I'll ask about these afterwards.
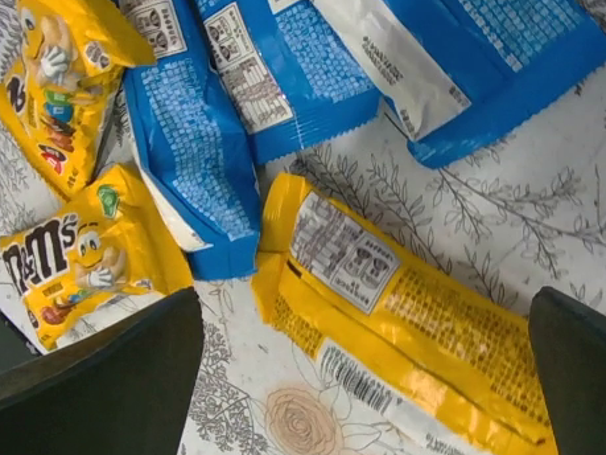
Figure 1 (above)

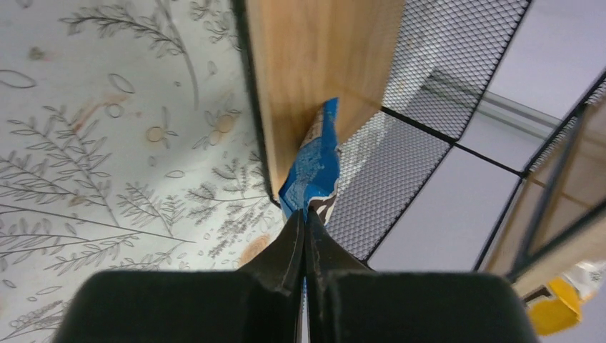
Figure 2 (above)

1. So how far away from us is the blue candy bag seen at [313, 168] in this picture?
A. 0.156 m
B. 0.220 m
A
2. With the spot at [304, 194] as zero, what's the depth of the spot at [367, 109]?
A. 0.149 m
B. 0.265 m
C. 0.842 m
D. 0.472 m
A
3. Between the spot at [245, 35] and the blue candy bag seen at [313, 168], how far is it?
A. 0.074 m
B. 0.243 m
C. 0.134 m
A
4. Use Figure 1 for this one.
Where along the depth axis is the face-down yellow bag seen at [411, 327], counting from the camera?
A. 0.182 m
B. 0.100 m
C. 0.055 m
A
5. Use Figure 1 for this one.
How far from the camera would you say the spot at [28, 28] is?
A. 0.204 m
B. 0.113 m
A
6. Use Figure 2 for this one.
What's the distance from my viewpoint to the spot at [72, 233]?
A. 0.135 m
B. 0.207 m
A
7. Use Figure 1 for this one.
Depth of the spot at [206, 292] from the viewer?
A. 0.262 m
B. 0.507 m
A
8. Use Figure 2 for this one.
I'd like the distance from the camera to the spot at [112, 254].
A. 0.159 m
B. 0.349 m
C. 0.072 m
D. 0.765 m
A
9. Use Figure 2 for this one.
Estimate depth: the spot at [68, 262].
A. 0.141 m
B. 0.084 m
A
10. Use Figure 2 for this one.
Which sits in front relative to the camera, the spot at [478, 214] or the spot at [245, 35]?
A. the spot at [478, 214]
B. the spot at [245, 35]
B
